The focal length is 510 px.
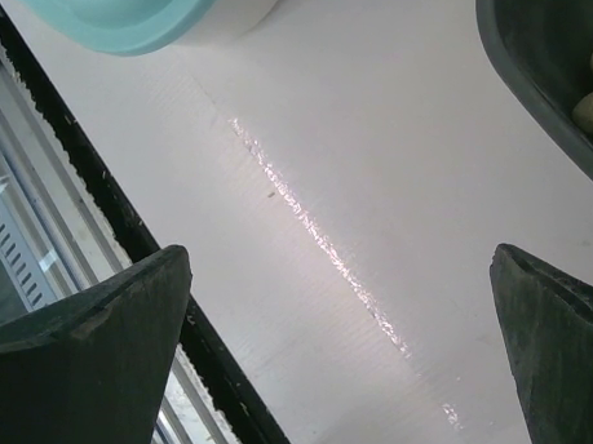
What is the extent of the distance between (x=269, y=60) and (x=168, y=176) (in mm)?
120

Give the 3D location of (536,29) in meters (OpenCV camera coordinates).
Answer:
(0.128, -0.103, 0.253)

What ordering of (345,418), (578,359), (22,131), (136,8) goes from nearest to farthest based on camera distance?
(578,359) < (136,8) < (345,418) < (22,131)

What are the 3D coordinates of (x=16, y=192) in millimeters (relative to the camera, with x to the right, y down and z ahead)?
(-252, -27, 477)

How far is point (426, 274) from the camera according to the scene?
0.988ft

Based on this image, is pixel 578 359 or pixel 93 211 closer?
pixel 578 359

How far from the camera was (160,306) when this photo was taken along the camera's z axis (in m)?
0.130

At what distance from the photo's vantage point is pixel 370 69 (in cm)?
30.9

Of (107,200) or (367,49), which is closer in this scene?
(367,49)

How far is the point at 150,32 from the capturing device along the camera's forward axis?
0.269 m

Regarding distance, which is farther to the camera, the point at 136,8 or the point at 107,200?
the point at 107,200

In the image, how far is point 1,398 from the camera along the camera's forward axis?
0.238 ft

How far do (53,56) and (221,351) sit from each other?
29.1 cm

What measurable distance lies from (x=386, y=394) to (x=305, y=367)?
0.058 metres

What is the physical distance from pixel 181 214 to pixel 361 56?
17.8cm

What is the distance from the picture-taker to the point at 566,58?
251mm

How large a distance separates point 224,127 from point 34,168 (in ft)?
0.683

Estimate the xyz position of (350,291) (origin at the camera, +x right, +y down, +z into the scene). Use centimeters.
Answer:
(3.5, 4.4, 32.6)

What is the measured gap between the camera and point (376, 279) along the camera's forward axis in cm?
31.7

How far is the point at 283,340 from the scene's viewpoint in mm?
353

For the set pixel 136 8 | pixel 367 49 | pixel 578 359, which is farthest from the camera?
pixel 367 49

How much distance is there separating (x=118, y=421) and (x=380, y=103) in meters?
0.247

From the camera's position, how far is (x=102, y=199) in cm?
43.4
